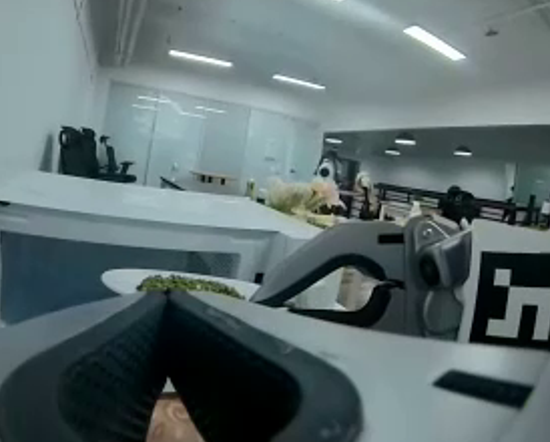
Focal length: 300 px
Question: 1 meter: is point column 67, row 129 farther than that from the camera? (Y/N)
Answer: Y.

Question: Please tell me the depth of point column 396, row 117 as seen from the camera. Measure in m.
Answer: About 5.99 meters from the camera.

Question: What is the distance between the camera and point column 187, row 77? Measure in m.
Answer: The depth is 4.56 meters.

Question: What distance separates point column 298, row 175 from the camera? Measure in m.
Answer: It's 5.71 meters away.

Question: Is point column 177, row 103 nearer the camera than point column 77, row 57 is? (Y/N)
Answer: N.

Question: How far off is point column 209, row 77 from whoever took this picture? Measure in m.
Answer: The depth is 4.71 meters.

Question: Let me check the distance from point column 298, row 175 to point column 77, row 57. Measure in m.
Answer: 4.28 meters

